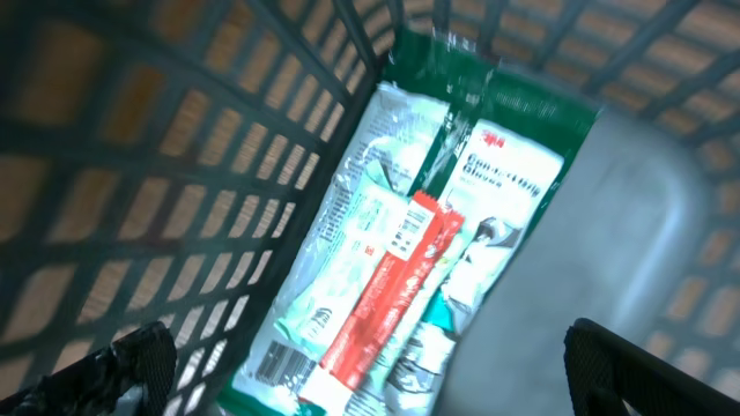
point-to-point distance the point at (64, 151)–the packets at (393, 266):
15.8 centimeters
camera-nearest of the point at (285, 209) and the point at (64, 151):
the point at (64, 151)
distance camera to the point at (659, 376):
6.5 centimeters
shallower of the point at (646, 335) and the point at (656, 49):
the point at (656, 49)
